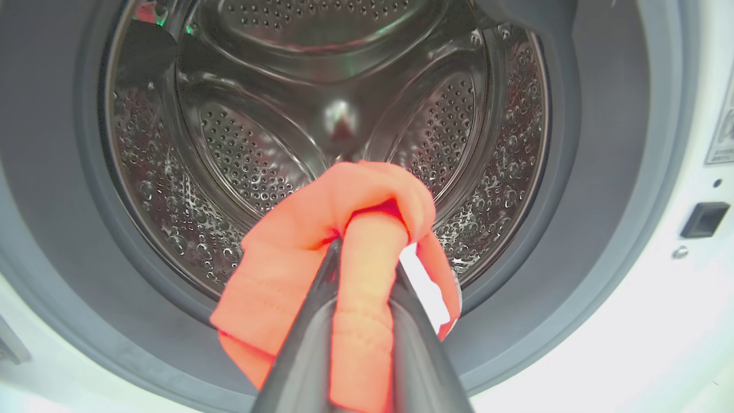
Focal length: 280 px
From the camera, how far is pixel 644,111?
10 cm
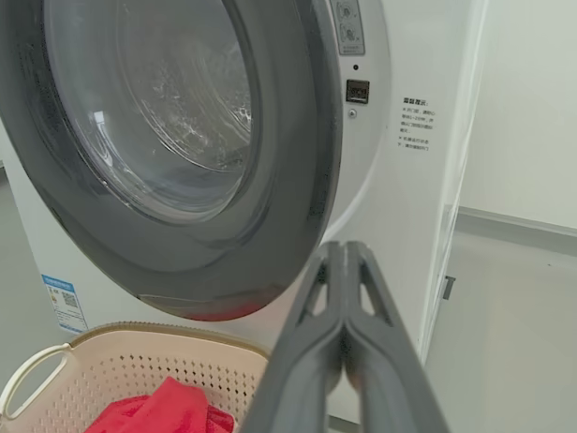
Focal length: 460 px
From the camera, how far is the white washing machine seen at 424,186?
40 cm
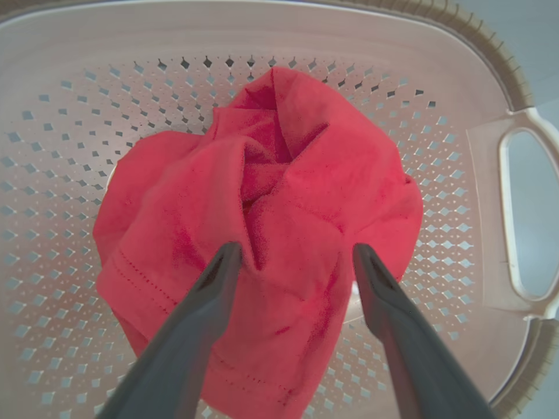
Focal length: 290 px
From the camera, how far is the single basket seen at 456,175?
15 cm
